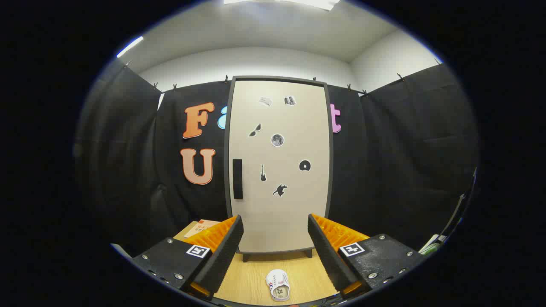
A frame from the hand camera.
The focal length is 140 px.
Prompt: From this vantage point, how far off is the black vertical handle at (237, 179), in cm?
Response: About 39.9 cm

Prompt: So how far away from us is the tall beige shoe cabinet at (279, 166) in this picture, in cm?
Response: About 43.9 cm

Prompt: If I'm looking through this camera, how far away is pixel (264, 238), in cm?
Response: About 43.2 cm

